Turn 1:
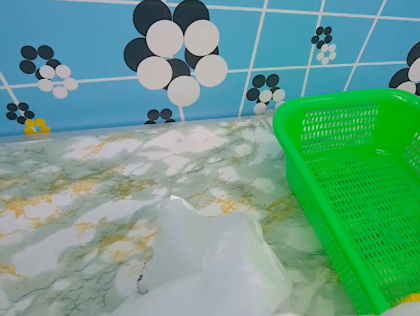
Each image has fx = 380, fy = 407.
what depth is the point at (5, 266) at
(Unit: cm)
roughly 44.5cm
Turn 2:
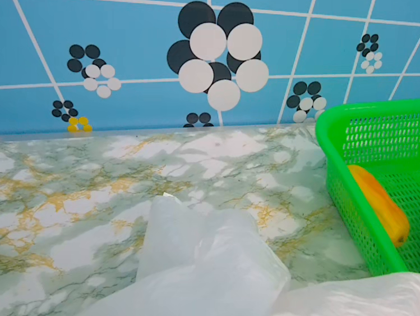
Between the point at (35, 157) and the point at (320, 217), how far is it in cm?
roughly 41.4cm
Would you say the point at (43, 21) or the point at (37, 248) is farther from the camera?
the point at (43, 21)
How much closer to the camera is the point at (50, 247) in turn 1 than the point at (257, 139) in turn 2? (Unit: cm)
14.7cm
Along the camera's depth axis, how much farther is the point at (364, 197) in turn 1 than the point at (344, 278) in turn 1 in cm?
roughly 12.9cm
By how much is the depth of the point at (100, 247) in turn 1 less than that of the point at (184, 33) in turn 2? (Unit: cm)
9.4cm
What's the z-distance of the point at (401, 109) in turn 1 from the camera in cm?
roughly 56.4cm
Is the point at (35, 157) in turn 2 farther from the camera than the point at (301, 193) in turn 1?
yes
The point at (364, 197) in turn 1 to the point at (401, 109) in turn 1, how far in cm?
roughly 14.4cm
